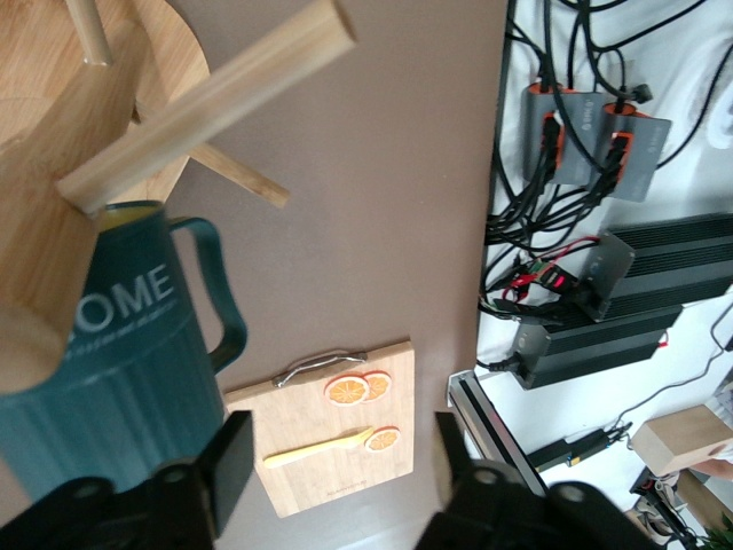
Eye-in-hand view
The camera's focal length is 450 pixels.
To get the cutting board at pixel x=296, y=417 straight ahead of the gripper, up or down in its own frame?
To aim directly at the cutting board at pixel x=296, y=417, the end effector must shift, in its own frame, down.

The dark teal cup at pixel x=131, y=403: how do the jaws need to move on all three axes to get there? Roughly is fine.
The fingertips will meet the dark teal cup at pixel x=131, y=403 after a gripper-frame move of 0.07 m to the left, 0.02 m up and 0.02 m back.

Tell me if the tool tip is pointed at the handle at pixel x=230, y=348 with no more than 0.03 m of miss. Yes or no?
No

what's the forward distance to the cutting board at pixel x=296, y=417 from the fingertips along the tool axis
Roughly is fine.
The axial distance from the jaws to the cutting board at pixel x=296, y=417 is 0.40 m.

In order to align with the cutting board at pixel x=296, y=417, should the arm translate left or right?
In the photo, the cutting board at pixel x=296, y=417 is found to the left of the gripper.

